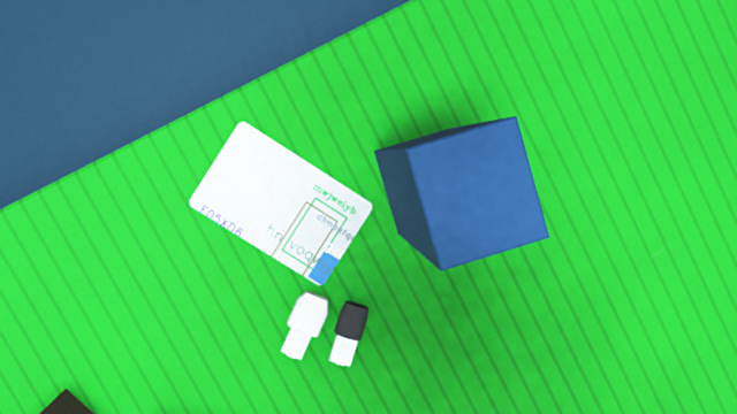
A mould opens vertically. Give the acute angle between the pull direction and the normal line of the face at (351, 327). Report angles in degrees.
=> 0
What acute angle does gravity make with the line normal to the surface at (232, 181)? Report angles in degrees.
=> 0
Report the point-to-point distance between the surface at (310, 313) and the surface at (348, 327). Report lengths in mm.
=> 22
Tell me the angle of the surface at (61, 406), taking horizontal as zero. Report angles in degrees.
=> 90
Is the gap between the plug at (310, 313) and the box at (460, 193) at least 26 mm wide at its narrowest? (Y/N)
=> Y
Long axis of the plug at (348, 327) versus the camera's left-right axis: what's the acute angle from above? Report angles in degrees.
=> 73
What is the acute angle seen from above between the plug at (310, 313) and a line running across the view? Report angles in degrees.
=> 66
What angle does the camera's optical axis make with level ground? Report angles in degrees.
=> 84
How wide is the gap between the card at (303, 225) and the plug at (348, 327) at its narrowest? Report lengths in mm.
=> 15
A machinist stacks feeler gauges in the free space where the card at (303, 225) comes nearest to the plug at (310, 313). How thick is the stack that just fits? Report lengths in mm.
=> 5
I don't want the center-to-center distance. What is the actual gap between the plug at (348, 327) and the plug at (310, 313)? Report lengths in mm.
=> 6
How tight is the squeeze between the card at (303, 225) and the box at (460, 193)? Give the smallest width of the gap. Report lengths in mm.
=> 9
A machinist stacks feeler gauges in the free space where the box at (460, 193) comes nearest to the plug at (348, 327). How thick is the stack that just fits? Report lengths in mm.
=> 44
